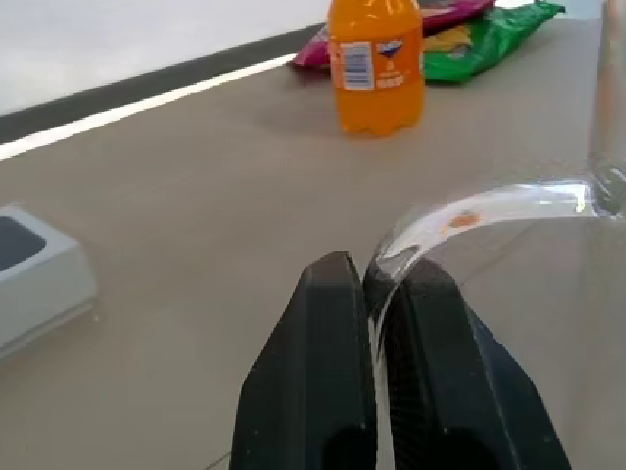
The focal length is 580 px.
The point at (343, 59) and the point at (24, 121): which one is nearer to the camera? point at (343, 59)
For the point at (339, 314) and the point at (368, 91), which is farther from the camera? point at (368, 91)
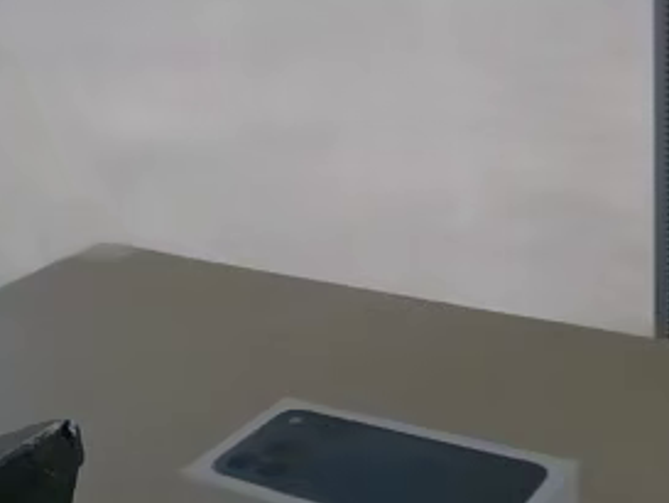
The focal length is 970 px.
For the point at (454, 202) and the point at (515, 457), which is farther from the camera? point at (454, 202)
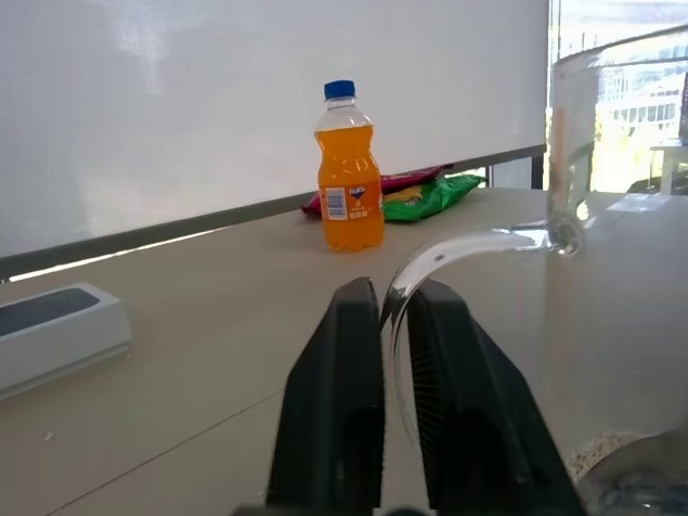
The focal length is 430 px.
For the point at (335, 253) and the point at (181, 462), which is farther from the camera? point at (335, 253)
